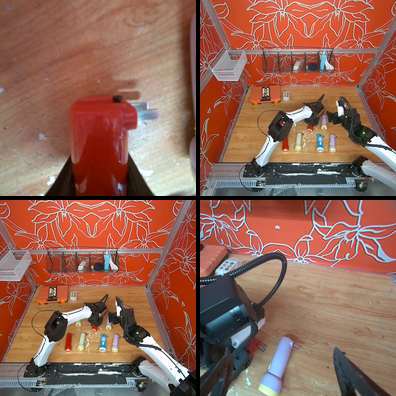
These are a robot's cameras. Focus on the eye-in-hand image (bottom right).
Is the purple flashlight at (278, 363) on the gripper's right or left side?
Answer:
left
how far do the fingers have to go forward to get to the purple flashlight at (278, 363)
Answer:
10.3 cm
